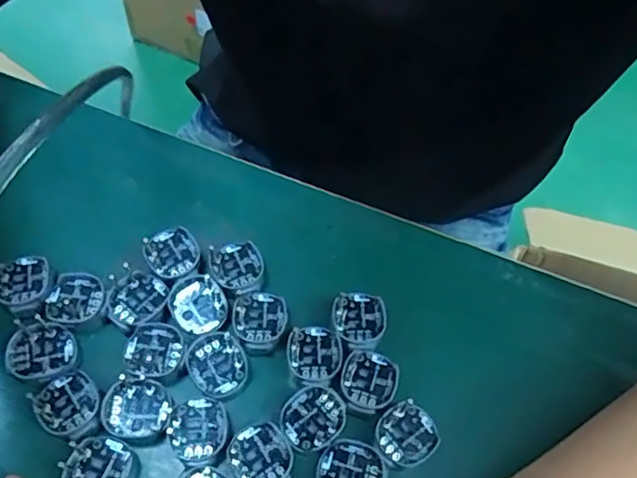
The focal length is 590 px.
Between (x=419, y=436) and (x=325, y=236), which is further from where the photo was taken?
(x=325, y=236)

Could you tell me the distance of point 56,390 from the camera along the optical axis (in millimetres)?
255

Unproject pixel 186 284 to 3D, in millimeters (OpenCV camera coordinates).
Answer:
(-63, 22, 281)

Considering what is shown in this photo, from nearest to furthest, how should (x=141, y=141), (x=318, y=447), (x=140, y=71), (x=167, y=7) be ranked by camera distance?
(x=318, y=447), (x=141, y=141), (x=167, y=7), (x=140, y=71)

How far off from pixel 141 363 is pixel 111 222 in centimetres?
8.3

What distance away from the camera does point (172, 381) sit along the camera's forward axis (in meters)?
0.260

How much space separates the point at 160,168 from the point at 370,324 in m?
0.146

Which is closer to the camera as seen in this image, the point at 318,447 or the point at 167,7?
the point at 318,447

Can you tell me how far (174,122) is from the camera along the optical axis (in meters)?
1.616

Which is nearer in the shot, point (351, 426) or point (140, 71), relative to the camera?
point (351, 426)

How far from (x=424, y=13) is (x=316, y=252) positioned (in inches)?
4.96

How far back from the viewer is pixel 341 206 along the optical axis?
0.321 meters

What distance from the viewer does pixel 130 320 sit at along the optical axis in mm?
273

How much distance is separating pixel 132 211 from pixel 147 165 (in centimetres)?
3.0

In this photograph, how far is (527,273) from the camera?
1.004 ft

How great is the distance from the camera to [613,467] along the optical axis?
0.204 meters

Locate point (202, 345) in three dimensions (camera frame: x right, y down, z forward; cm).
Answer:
(-5.3, 4.9, 27.0)

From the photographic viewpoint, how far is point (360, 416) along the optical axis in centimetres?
25.8

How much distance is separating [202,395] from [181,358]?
0.80 inches

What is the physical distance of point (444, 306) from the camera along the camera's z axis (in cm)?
30.7

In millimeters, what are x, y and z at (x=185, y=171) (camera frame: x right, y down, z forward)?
(-74, -38, 331)

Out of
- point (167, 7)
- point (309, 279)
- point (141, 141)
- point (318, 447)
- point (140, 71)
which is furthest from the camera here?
point (140, 71)
